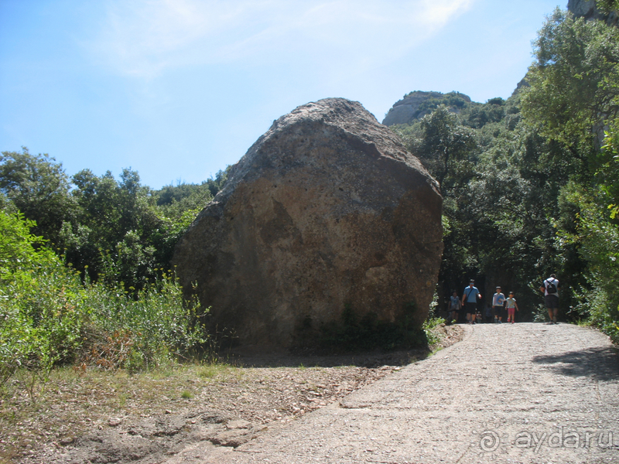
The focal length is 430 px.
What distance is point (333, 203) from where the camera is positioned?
315 inches

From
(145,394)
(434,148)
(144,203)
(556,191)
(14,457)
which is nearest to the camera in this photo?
(14,457)

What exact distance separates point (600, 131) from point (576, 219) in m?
3.17

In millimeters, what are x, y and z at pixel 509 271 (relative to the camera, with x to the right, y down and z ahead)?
(10533, 2098, 22797)

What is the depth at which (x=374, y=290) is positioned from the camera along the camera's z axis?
7.83 m

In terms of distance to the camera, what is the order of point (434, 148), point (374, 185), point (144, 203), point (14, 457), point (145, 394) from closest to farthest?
1. point (14, 457)
2. point (145, 394)
3. point (374, 185)
4. point (144, 203)
5. point (434, 148)

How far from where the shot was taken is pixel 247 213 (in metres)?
8.33

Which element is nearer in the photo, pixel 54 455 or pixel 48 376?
pixel 54 455

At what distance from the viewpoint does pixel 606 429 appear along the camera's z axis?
3316mm

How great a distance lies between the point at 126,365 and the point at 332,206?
4.25 meters

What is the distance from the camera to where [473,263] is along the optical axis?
977 inches

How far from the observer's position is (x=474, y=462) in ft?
9.93

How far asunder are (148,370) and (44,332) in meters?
1.36

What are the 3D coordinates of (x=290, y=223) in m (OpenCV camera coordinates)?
(-0.36, -0.17, 8.12)

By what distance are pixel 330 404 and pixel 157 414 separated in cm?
185

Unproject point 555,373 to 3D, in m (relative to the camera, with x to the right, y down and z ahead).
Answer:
(3.02, 1.73, 5.30)

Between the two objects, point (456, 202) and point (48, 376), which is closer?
point (48, 376)

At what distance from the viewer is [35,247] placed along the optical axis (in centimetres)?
1296

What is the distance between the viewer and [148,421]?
159 inches

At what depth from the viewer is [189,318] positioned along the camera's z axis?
7691mm

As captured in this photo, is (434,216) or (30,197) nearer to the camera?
(434,216)

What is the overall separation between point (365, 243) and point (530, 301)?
1627cm

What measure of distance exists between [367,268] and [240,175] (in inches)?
124
